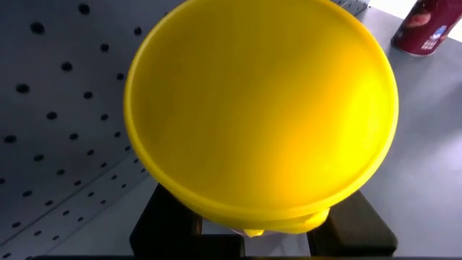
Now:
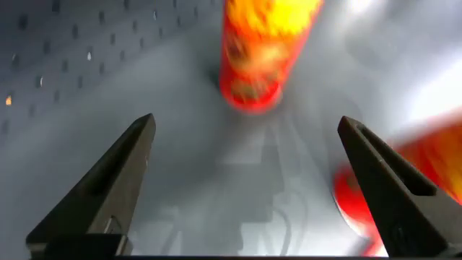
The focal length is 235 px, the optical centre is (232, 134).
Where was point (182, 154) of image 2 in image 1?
out of view
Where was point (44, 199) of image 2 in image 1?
out of view
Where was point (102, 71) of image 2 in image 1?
[98, 204]
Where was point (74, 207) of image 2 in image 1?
on the gripper
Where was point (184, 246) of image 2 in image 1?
out of view
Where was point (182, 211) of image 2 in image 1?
out of view
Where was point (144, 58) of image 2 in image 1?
[142, 185]
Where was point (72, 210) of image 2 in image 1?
on the gripper
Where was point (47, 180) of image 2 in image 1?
out of view
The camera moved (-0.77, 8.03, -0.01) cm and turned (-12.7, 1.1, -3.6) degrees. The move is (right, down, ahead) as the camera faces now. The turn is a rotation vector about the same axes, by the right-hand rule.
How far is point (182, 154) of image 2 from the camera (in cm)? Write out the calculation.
In image 1: out of view, so can't triangulate
Depth ~ 22.7 cm
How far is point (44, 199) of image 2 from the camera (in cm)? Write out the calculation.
In image 1: out of view, so can't triangulate
Depth ~ 20.9 cm
